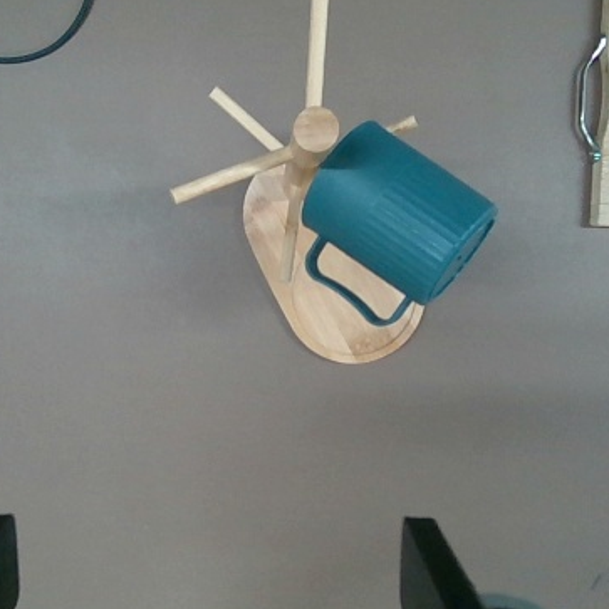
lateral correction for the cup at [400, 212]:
Right.
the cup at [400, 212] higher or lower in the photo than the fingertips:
Higher.
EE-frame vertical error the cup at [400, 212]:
Up by 101 millimeters.
